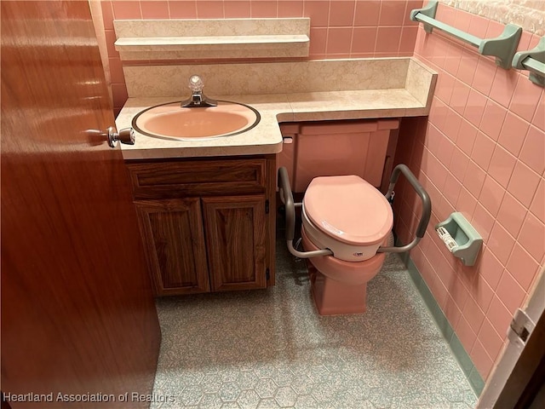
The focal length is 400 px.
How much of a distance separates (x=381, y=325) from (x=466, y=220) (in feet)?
1.85

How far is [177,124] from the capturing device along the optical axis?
1.59 meters

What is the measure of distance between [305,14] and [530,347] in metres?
1.40

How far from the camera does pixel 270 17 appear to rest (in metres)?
1.58

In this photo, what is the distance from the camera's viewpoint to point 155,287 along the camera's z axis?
1610 millimetres

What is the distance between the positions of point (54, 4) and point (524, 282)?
1.30m

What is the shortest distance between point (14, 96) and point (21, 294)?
0.29 meters

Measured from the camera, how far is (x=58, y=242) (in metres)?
0.70

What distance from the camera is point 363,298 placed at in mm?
1676

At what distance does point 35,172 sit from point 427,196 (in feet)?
4.15

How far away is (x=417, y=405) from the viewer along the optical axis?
1.35 meters

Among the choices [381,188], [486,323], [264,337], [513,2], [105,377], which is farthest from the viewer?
[381,188]

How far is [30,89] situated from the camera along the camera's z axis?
0.61 metres

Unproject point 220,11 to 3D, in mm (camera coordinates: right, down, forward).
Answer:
(-201, -751, 1541)

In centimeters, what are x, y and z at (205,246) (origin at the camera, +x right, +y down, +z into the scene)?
(-26, 16, 153)

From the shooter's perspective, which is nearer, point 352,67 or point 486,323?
point 486,323

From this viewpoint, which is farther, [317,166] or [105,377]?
[317,166]

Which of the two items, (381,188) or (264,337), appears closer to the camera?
(264,337)

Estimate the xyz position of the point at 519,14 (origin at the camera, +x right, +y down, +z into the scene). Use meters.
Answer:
(0.67, -0.52, 1.07)

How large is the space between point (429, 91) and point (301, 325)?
1.08 m

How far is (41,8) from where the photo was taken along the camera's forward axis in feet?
2.16

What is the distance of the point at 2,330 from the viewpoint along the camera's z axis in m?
0.53

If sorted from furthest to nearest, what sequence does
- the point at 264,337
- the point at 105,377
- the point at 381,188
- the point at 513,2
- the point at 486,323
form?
1. the point at 381,188
2. the point at 264,337
3. the point at 486,323
4. the point at 513,2
5. the point at 105,377
